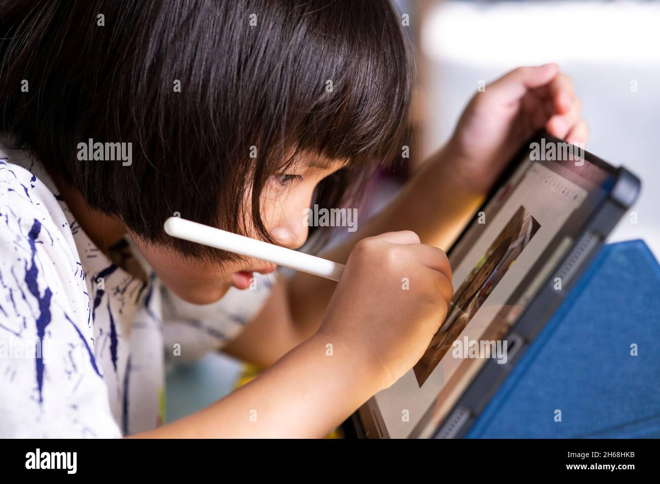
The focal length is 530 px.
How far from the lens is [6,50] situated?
0.40 metres

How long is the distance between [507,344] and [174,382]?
664 mm

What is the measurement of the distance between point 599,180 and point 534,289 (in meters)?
0.07

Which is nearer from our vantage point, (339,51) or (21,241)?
(21,241)

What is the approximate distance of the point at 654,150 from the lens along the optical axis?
153cm

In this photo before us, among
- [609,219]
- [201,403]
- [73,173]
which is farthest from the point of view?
[201,403]

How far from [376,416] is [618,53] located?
1.51m

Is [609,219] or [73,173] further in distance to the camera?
[73,173]

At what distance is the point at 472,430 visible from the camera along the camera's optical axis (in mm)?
277

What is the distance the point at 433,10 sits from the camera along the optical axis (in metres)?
1.54

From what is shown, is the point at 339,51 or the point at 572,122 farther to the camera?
the point at 572,122

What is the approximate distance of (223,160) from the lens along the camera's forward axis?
0.35 meters

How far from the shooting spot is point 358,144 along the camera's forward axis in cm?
40

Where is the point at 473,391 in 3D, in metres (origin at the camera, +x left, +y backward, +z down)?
(-0.07, -0.27, 0.08)

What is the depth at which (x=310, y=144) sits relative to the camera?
371 millimetres

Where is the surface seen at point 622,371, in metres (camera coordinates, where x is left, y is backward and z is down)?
(-0.17, -0.31, 0.08)

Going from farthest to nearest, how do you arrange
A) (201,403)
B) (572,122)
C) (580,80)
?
(580,80) > (201,403) > (572,122)

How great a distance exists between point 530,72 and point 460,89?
3.77ft

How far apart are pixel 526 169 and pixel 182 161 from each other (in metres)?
0.29

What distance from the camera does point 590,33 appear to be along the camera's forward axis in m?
1.48

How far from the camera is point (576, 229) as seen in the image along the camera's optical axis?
0.86ft

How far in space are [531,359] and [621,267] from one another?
0.08 metres

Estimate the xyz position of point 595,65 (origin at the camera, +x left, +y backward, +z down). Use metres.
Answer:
(-0.75, -1.50, -0.50)
